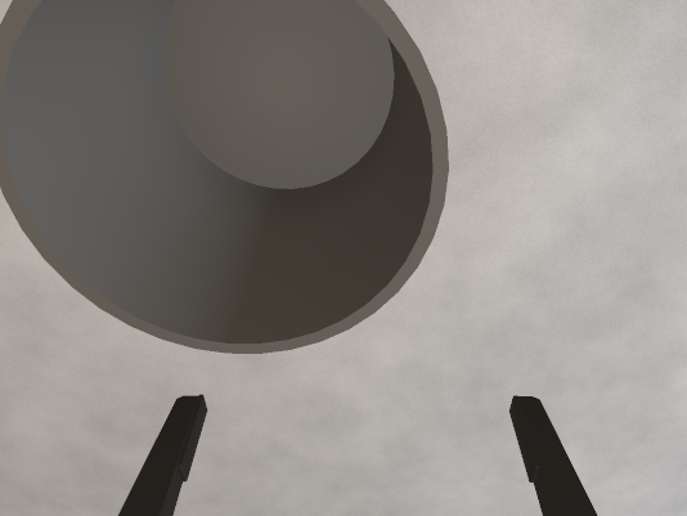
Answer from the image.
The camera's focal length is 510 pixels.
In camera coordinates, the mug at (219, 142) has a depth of 18.8 cm.
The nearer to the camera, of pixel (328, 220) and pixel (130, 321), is pixel (130, 321).
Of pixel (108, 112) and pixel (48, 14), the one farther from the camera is pixel (108, 112).
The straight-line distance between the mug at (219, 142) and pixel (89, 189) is 7.1 cm.
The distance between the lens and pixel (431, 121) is 9.2 cm.
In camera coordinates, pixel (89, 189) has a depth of 12.3 cm.
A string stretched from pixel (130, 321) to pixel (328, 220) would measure 7.0 cm.
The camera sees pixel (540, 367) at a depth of 24.7 cm.
